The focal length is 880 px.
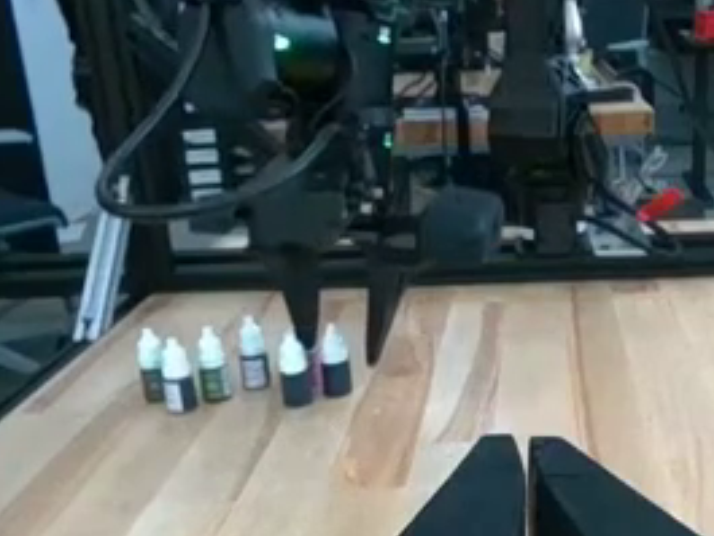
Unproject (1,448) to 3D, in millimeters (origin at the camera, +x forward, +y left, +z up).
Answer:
(546, 213, -110)

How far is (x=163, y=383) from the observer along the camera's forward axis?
1.905ft

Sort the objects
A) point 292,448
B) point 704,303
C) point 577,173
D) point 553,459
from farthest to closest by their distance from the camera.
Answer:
point 577,173
point 704,303
point 292,448
point 553,459

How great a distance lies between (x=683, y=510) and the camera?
0.40m

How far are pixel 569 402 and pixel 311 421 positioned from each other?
0.523ft

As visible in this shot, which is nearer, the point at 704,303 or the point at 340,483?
the point at 340,483

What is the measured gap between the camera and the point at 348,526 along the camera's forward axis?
1.385ft

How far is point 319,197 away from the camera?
0.47m

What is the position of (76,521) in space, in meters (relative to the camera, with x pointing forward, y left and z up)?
(0.453, 0.141, -0.129)

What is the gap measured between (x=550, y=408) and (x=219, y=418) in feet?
0.68

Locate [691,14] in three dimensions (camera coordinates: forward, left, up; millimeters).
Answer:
(4077, -1575, 1191)

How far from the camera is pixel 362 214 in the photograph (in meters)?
0.50

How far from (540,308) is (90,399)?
13.43 inches

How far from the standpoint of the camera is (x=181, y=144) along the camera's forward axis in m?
0.82

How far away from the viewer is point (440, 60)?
71.38 inches

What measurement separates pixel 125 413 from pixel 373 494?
203 mm

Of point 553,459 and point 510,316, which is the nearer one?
point 553,459

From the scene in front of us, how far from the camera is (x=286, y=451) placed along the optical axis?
0.50 metres

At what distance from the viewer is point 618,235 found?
2.471 ft

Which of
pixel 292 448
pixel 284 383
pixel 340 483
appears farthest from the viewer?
pixel 284 383

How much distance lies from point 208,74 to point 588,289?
0.40 m

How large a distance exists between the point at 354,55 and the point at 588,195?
0.33 metres
